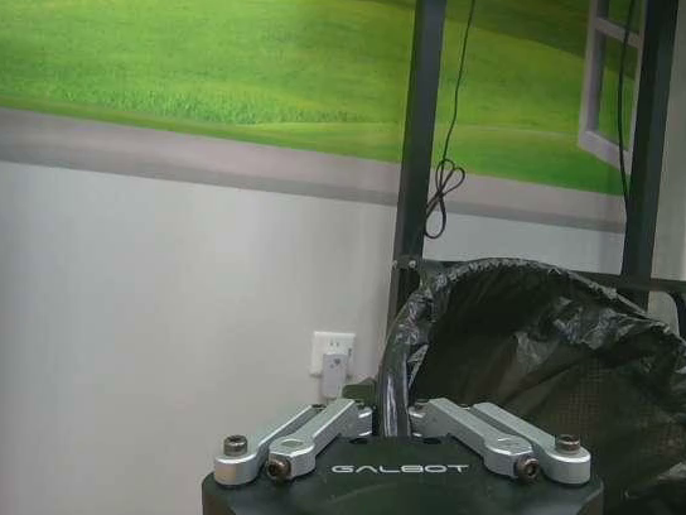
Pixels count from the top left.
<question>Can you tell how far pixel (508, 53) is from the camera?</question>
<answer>104.2 centimeters.</answer>
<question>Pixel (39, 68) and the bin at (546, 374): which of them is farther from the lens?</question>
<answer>Pixel (39, 68).</answer>
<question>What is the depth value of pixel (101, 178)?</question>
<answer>86.2 centimeters.</answer>
